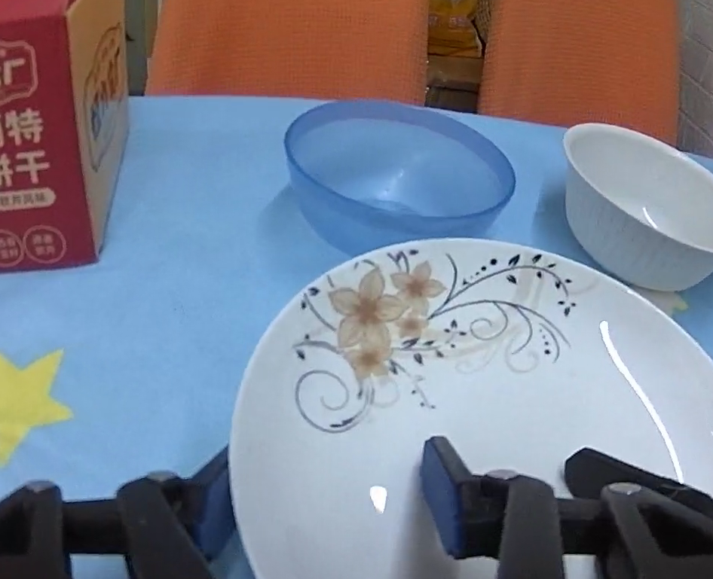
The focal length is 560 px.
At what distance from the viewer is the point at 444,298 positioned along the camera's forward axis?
0.637 ft

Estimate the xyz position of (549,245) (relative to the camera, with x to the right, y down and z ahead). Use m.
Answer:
(0.099, -0.023, 0.278)

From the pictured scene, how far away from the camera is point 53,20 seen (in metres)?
0.150

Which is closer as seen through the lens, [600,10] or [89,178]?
[89,178]

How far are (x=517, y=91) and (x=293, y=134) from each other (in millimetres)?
653

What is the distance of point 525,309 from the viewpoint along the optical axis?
20.0 cm

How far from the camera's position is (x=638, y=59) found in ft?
2.597

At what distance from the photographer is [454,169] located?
0.273 m

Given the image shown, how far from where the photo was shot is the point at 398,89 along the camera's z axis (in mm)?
722

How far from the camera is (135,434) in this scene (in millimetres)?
169

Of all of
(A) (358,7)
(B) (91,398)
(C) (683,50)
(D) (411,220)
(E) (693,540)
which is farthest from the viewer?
(C) (683,50)

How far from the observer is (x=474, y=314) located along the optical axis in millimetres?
197

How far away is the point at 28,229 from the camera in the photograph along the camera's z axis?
0.658ft

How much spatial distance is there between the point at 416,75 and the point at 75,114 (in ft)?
2.000

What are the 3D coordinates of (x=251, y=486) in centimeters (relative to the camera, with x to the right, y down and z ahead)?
(-2.5, 4.6, 12.6)

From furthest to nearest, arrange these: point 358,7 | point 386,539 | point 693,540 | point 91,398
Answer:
point 358,7
point 91,398
point 386,539
point 693,540

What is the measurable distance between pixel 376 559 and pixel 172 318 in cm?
12.0

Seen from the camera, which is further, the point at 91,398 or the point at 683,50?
the point at 683,50

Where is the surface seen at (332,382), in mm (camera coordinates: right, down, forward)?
(-7, 28, 169)

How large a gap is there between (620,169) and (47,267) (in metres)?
0.307

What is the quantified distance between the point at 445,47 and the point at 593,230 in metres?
0.956

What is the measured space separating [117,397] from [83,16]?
5.49 inches

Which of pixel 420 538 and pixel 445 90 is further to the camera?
pixel 445 90
